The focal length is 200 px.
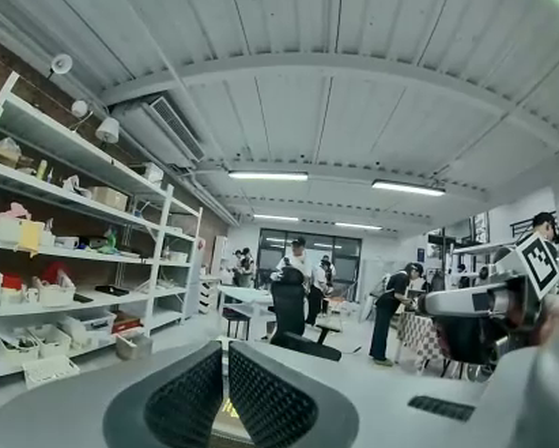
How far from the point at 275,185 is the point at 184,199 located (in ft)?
6.419

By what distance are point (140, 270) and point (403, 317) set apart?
3.975m

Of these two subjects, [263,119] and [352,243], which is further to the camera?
[352,243]

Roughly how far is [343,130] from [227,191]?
3.203m

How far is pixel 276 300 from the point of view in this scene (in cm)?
174.2

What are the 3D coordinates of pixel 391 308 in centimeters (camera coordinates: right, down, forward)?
(163.4, 115.3, 274.9)

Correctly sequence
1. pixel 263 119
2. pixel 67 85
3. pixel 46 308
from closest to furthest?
1. pixel 46 308
2. pixel 67 85
3. pixel 263 119

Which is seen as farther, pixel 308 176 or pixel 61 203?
pixel 308 176

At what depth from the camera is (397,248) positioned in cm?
575.8

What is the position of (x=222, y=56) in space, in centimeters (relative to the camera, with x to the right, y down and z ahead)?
(-42.8, -153.1, 154.1)

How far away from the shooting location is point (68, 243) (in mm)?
1030

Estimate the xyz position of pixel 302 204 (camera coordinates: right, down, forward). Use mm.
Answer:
(590, -483, 5309)

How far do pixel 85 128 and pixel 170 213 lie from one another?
200.7 cm

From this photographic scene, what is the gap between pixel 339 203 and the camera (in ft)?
16.832

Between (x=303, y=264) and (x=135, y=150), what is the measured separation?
9.345ft

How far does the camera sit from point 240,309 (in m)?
2.453

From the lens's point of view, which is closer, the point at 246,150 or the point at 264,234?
the point at 246,150

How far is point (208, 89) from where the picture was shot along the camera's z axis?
1.915 m

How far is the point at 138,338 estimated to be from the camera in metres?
1.588

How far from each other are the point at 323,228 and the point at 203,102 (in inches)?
174.50

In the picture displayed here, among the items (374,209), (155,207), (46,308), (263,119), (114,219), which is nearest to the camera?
(46,308)

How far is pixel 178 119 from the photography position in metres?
2.067

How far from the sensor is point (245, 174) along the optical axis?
121.88 inches
